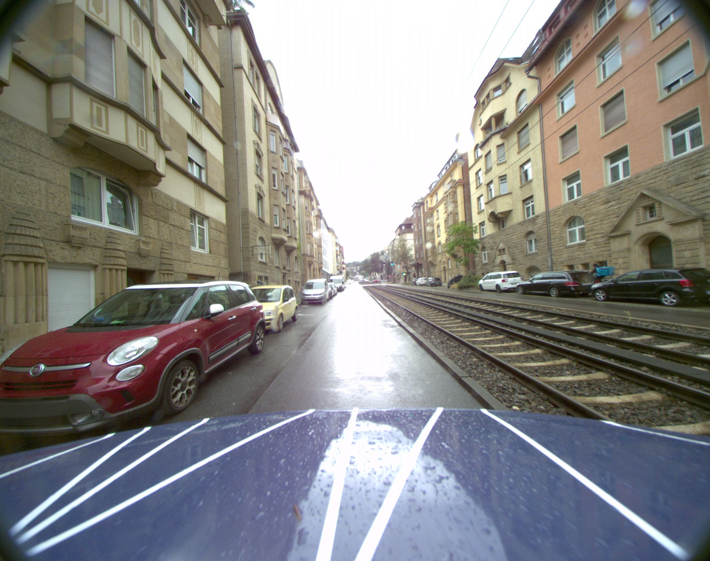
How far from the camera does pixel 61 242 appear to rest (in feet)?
19.0

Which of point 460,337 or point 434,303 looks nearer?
point 460,337

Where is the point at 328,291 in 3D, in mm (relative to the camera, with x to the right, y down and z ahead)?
(-2167, 664, 19228)

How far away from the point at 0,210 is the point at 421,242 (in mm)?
59077

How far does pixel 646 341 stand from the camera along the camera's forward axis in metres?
5.83

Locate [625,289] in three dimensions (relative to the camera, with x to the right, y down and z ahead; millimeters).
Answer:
(11635, 248, 10792)

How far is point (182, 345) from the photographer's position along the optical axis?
323 cm

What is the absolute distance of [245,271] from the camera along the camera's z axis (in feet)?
53.6

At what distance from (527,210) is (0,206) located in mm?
30032

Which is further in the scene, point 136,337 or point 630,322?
point 630,322

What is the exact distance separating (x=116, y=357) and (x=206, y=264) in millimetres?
9998

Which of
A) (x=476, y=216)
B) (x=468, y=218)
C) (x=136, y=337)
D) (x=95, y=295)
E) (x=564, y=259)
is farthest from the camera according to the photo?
(x=468, y=218)

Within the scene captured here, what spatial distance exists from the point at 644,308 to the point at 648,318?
3041 millimetres

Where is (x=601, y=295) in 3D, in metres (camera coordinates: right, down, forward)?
(11.60, 0.57, 11.82)

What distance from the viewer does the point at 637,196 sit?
1377 centimetres

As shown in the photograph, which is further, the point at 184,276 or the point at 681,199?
the point at 681,199

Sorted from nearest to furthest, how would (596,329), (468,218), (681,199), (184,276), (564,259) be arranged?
1. (596,329)
2. (184,276)
3. (681,199)
4. (564,259)
5. (468,218)

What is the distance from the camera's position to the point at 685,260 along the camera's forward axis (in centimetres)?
1202

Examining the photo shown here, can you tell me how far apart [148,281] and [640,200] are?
23809 millimetres

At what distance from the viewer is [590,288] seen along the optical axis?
1306 cm

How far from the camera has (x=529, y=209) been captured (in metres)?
23.5

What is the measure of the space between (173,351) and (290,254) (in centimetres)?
2427

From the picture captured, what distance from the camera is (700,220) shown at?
1141 cm
